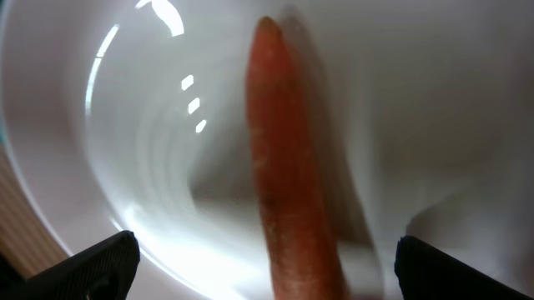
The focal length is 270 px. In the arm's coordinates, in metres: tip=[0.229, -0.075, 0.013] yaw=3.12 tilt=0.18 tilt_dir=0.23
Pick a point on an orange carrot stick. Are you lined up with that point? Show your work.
Orange carrot stick: at (288, 167)
Going straight down, the gripper lands at: (267, 236)
Gap right in the picture: about 0.006 m
Gap up in the picture: about 0.028 m
Picture right, in the arm's axes = (cos(yaw), sin(yaw)) = (cos(3.12), sin(3.12)) = (-1.000, 0.022)
Picture up, in the arm's axes = (-sin(yaw), cos(yaw)) = (-0.022, -1.000)
Move = gap right * picture right + gap up * picture up = 0.006 * (-1.000, 0.022) + 0.028 * (-0.022, -1.000) = (-0.007, -0.028) m
Target = tip + move = (0.229, -0.075) + (-0.007, -0.028) = (0.222, -0.103) m
Length of the move = sqrt((-0.007)^2 + (-0.028)^2) = 0.029 m
Lined up (within 0.02 m)? 0.029 >= 0.02, so no
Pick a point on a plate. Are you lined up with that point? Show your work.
Plate: at (143, 142)
Going straight down, the gripper lands at: (267, 236)
Gap right in the picture: about -0.051 m
Gap up in the picture: about 0.028 m
Picture right, in the arm's axes = (cos(yaw), sin(yaw)) = (cos(3.12), sin(3.12)) = (-1.000, 0.022)
Picture up, in the arm's axes = (-sin(yaw), cos(yaw)) = (-0.022, -1.000)
Move = gap right * picture right + gap up * picture up = -0.051 * (-1.000, 0.022) + 0.028 * (-0.022, -1.000) = (0.050, -0.029) m
Target = tip + move = (0.229, -0.075) + (0.050, -0.029) = (0.279, -0.104) m
Length of the move = sqrt(0.050^2 + (-0.029)^2) = 0.058 m
Lined up (within 0.02 m)? 0.058 >= 0.02, so no
